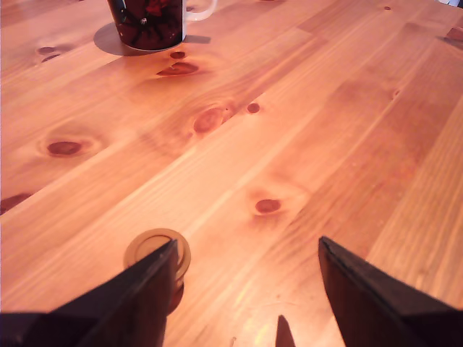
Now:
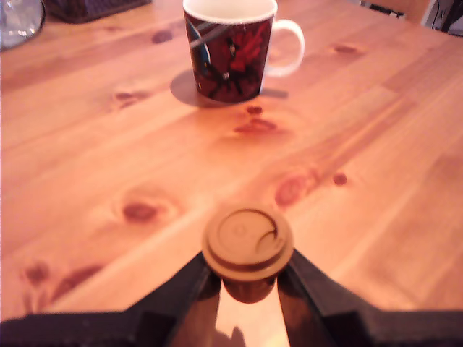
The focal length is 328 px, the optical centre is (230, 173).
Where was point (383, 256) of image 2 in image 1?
[285, 163]
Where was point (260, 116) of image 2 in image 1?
[182, 60]
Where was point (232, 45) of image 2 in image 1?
out of view
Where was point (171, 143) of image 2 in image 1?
[95, 88]
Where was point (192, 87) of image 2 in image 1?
[116, 37]
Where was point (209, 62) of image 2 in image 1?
[125, 8]
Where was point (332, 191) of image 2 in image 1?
[246, 117]
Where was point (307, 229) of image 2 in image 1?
[221, 149]
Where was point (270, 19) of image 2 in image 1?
out of view
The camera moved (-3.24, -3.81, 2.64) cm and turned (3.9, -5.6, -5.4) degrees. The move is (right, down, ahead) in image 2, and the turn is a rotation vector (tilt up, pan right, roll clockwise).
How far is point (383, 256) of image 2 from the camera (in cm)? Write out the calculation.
Match in image 1: (285, 163)
Lens distortion: small
Without the rotation = (285, 163) rotated by (-3.9, 5.6, 5.4) degrees = (318, 192)
Disparity in x = 318 - 383 = -65 px
Pixels from centre = 318 - 230 = 88 px
Depth = (focal length · move right - pixels from centre · move ahead) / disparity = (328 · (-3.24) - 88 · 2.64) / (-65) = (-1062.72 - 232.32) / (-65) = -1295.04 / (-65) = 19.9 cm
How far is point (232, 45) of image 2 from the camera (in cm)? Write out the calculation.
Match in image 1: out of view, so can't triangulate
Depth ≈ 27.3 cm
